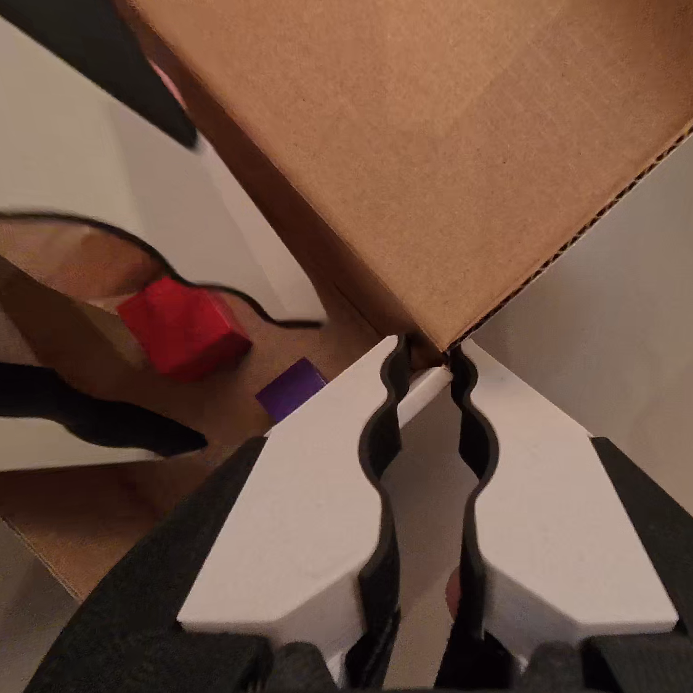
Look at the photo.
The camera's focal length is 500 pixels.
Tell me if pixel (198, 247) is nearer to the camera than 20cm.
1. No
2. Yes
2.
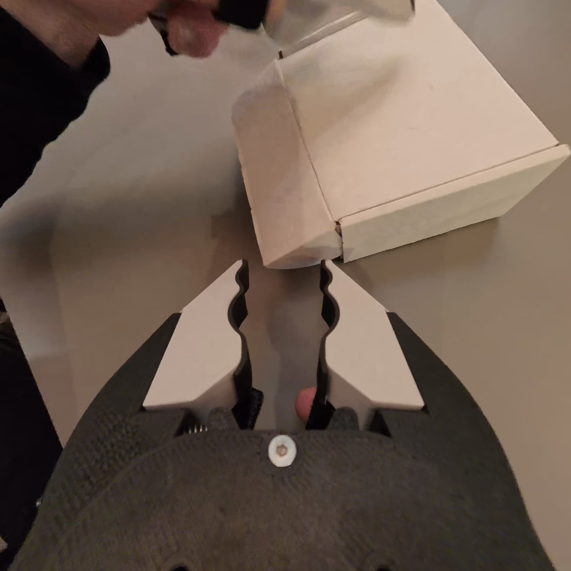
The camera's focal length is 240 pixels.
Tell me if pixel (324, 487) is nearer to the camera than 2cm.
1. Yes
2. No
2.
